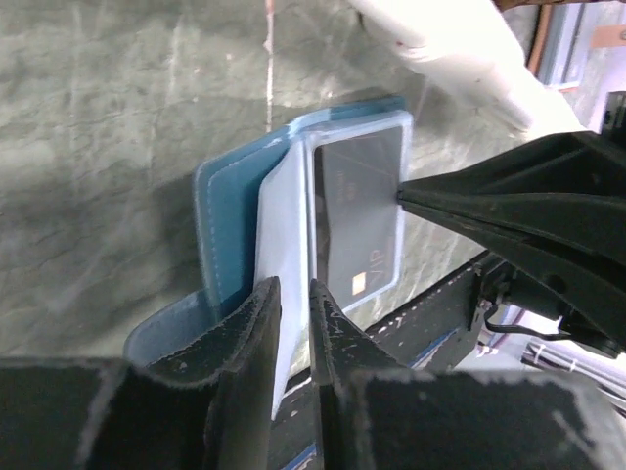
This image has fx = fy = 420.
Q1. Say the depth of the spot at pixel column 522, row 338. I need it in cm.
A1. approximately 70.9 cm

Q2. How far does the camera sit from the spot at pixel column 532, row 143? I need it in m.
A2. approximately 0.194 m

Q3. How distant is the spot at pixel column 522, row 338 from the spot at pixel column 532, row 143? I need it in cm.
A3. approximately 61.3 cm

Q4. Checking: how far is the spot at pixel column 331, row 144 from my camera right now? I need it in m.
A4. approximately 0.170 m

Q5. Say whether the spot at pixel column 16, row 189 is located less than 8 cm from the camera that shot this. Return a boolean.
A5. false

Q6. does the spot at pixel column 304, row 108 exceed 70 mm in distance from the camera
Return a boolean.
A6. true

